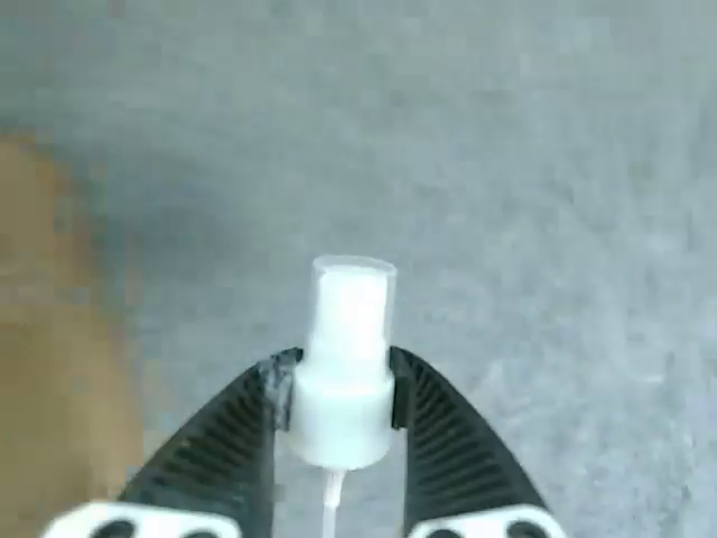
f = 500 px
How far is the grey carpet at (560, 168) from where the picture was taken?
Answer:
22.6 cm.
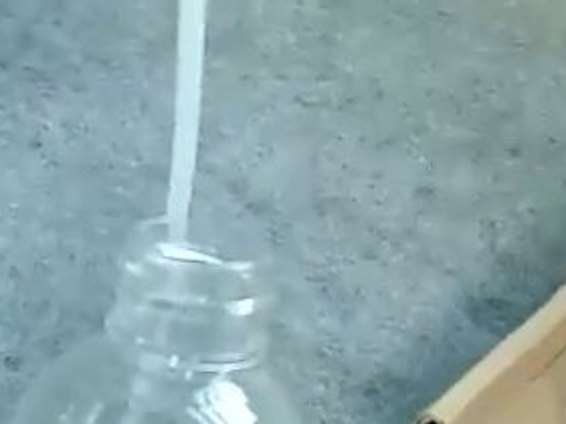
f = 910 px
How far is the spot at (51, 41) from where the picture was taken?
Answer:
34.0 cm.
